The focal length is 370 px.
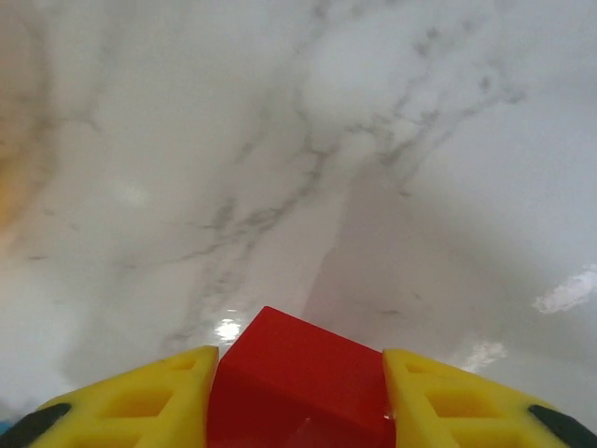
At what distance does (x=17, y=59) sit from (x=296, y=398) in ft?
0.587

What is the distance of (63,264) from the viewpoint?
0.535 feet

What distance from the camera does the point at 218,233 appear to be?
140 mm

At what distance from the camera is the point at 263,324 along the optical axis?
10.1cm

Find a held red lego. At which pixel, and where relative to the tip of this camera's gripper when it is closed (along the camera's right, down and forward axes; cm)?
(298, 397), offset (0.0, 0.5, -0.5)

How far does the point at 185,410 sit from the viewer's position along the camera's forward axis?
0.228 feet

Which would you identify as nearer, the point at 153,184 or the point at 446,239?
the point at 446,239

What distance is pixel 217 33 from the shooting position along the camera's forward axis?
13.1cm

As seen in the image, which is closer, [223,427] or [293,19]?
[223,427]

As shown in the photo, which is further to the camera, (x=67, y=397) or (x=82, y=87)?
(x=82, y=87)

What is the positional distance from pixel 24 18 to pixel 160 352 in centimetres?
15.1

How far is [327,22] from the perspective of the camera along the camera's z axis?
0.395 ft

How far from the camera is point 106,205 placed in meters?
0.153

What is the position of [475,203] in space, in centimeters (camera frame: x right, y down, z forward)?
(5.6, -0.7, 11.5)

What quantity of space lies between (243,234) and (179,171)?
0.117 feet

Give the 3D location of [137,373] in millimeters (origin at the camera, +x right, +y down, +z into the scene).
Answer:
(-33, 30, 75)

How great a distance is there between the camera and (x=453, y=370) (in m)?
0.077

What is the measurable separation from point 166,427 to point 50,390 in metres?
0.156
